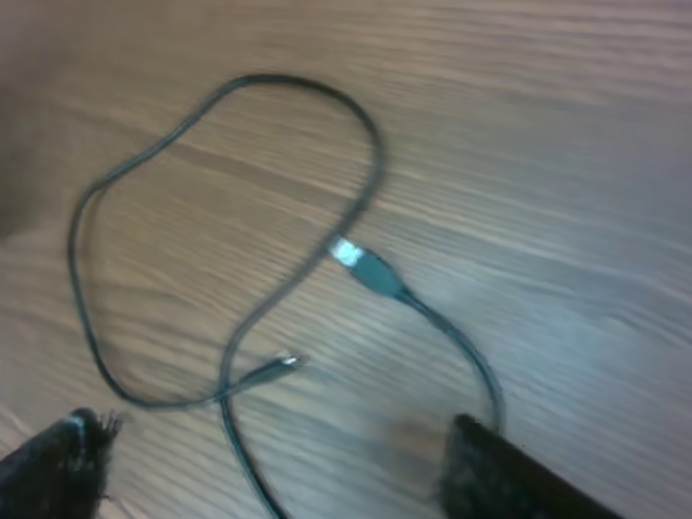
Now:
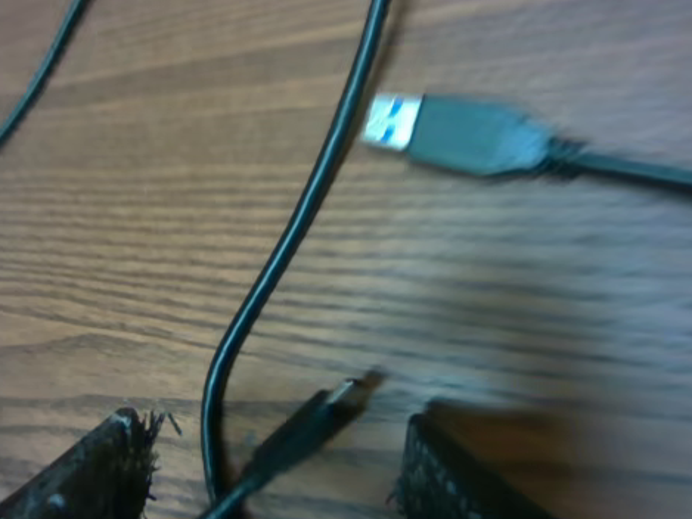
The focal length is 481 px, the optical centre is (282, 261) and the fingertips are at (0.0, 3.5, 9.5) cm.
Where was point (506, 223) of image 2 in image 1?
[379, 313]
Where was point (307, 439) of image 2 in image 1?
[268, 375]
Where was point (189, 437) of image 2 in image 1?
[216, 360]
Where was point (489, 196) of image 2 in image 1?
[376, 299]
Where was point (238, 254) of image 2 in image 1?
[260, 283]
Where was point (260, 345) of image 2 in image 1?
[259, 329]
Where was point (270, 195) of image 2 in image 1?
[284, 260]
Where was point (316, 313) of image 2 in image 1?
[289, 323]
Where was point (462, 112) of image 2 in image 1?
[376, 262]
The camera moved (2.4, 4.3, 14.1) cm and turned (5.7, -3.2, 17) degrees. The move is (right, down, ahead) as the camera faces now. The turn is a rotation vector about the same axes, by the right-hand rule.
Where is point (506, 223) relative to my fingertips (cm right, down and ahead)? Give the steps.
In image 1: (379, 313)
Lens distortion: small
With the camera's turn undone = (379, 313) rotated by (-5.7, 3.2, -17) degrees = (427, 327)
Disparity in y = 327 − 223 = 104 px
Pixels from centre = 327 − 261 = 66 px
Depth = (focal length × move down − pixels from centre × move ahead) ÷ disparity = (481 × 4.3 − 66 × 14.1) ÷ 104 = (2068.3 − 930.6) ÷ 104 = 1137.7 ÷ 104 = 10.9 cm
Right of the camera = (x − centre x) × depth ÷ focal length = (506 − 282) × 10.9 ÷ 481 = 5.1 cm
Down from the camera = (y − centre y) × depth ÷ focal length = (223 − 261) × 10.9 ÷ 481 = -0.9 cm
From the fingertips = (right, down, depth) − fingertips = (5.1, -0.9, 10.9) − (0.0, 3.5, 9.5) = (5.1, -4.4, 1.4) cm
Would closing now pinch that exact spot? no
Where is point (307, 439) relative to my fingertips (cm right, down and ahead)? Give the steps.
In image 1: (268, 375)
Lens distortion: small
With the camera's turn undone = (268, 375) rotated by (-5.7, 3.2, -17) degrees = (337, 422)
Disparity in x = 337 − 307 = 30 px
Pixels from centre = 337 − 282 = 55 px
Depth = (focal length × move right − pixels from centre × move ahead) ÷ disparity = (481 × 2.4 − 55 × 14.1) ÷ 30 = (1154.4 − 775.5) ÷ 30 = 378.9 ÷ 30 = 12.6 cm
Right of the camera = (x − centre x) × depth ÷ focal length = (307 − 282) × 12.6 ÷ 481 = 0.7 cm
Down from the camera = (y − centre y) × depth ÷ focal length = (439 − 261) × 12.6 ÷ 481 = 4.7 cm
From the fingertips = (right, down, depth) − fingertips = (0.7, 4.7, 12.6) − (0.0, 3.5, 9.5) = (0.7, 1.2, 3.1) cm
Would closing now pinch that exact spot? no
